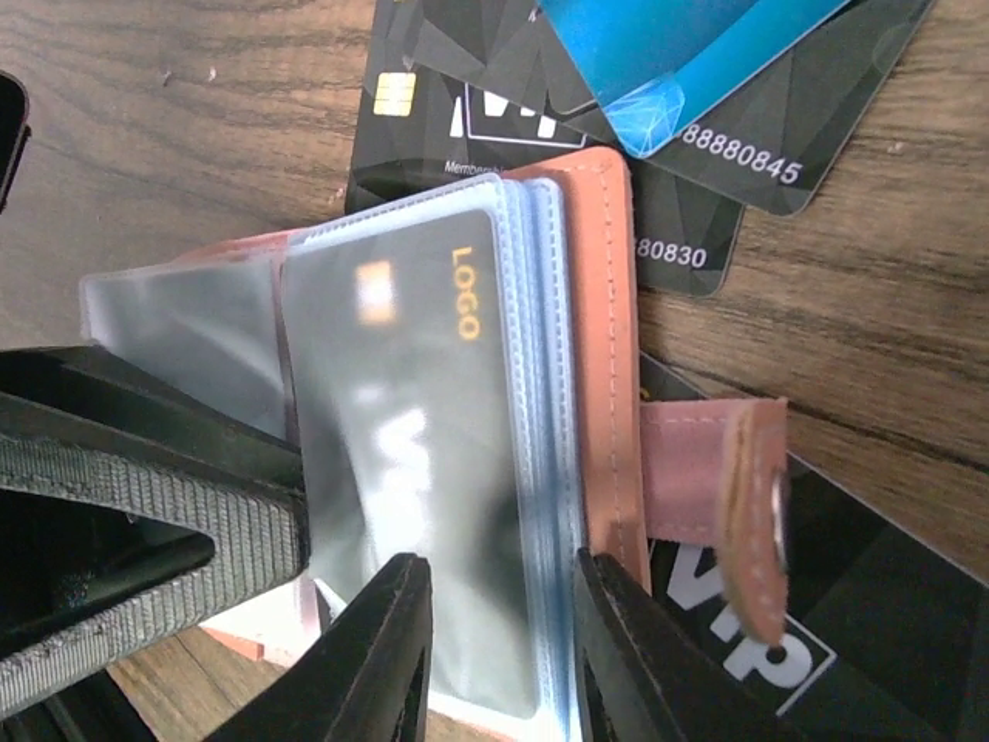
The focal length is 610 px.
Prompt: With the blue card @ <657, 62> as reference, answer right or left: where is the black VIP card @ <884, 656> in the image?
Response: right

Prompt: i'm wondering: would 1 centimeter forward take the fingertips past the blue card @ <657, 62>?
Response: no

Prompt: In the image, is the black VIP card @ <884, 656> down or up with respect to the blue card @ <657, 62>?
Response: down

